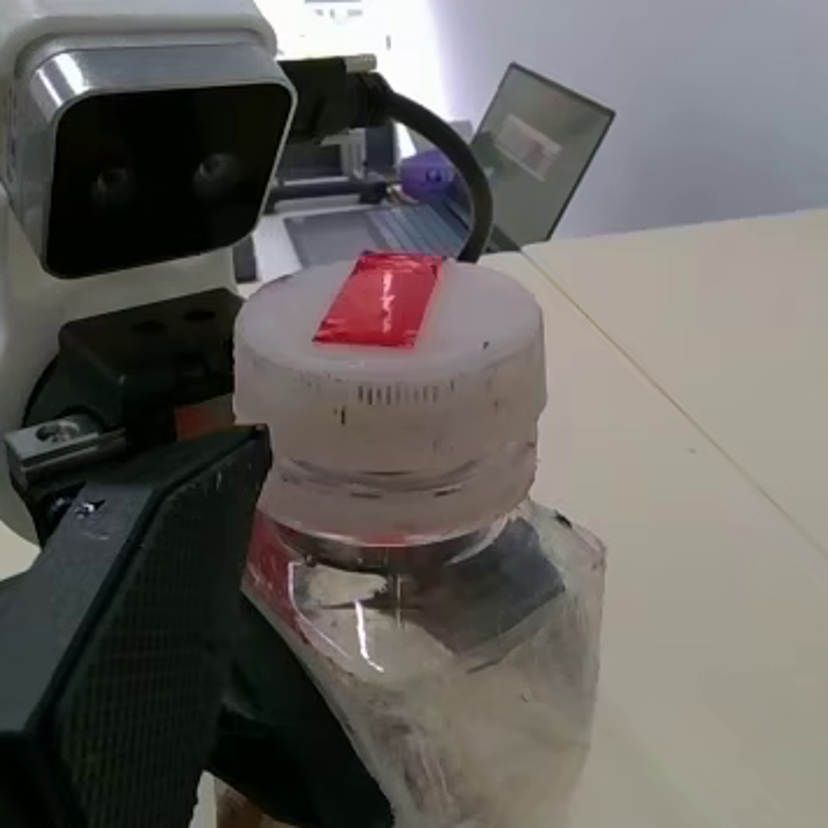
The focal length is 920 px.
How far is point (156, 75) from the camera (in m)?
0.131
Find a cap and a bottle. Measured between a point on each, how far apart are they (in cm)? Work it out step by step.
Cap: at (412, 438), depth ≈ 10.4 cm
Bottle: at (433, 598), depth ≈ 11.5 cm
Offset in the image plane ≈ 2.1 cm
Depth offset = 11.5 - 10.4 = 1.1 cm
Distance = √(offset in the image plane² + depth offset²) = √(2.1² + 1.1²) = 2.4 cm
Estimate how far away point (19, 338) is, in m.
0.161
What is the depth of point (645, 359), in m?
0.565
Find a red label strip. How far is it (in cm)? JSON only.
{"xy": [382, 303], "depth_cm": 12.2}
